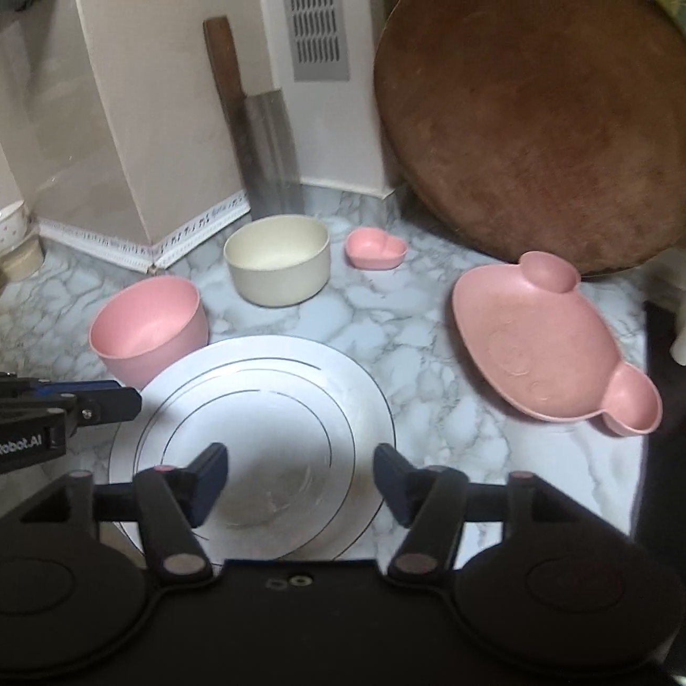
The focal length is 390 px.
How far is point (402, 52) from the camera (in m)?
0.30
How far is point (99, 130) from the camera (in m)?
0.30
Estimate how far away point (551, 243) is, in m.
0.37
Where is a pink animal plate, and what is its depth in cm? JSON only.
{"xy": [548, 348], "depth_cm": 32.7}
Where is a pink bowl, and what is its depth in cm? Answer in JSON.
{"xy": [148, 329], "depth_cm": 40.2}
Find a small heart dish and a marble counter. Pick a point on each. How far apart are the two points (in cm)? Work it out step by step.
Small heart dish: at (374, 249), depth ≈ 46.5 cm
Marble counter: at (416, 337), depth ≈ 36.2 cm
Offset across the image ≈ 11.7 cm
Depth offset = 46.5 − 36.2 = 10.3 cm
Distance = √(offset across the image² + depth offset²) = √(11.7² + 10.3²) = 15.6 cm
